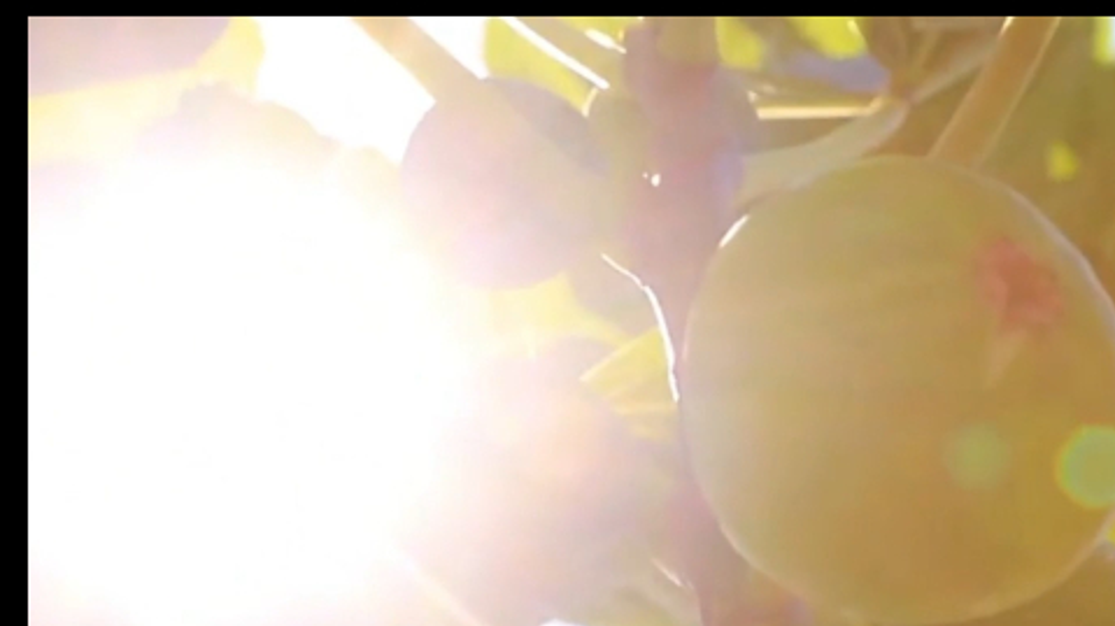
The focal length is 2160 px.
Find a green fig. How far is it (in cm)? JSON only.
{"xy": [908, 396], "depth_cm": 22.6}
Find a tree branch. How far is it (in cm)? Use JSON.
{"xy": [722, 582], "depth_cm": 24.2}
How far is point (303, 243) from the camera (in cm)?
27.9
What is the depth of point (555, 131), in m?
0.265
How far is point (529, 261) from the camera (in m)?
0.265
